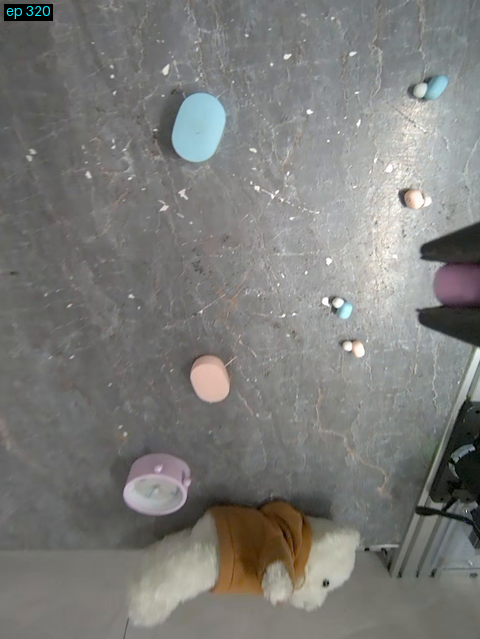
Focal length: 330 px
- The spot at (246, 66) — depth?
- Looks like 28.3 cm.
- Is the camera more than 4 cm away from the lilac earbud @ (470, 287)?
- yes
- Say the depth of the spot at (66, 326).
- The depth is 40.9 cm.
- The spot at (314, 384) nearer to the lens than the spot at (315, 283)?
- no
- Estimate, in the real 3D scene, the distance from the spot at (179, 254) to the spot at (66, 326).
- Approximately 16.1 cm.
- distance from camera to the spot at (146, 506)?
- 52.1 cm from the camera.
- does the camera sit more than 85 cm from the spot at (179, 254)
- no
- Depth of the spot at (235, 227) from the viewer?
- 35.5 cm or so.
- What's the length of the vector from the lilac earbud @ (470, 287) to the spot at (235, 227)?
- Close to 29.5 cm.
